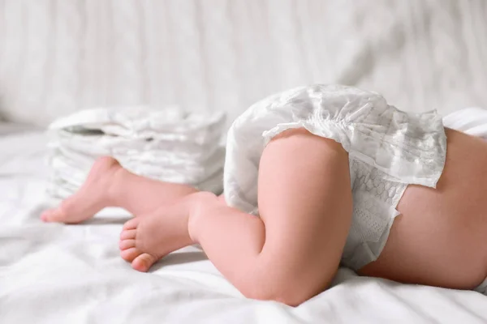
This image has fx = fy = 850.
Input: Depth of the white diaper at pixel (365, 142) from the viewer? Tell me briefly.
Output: The white diaper at pixel (365, 142) sits 84.9 cm from the camera.
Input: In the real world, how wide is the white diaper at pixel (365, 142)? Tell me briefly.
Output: The real width of the white diaper at pixel (365, 142) is roughly 22.0 cm.
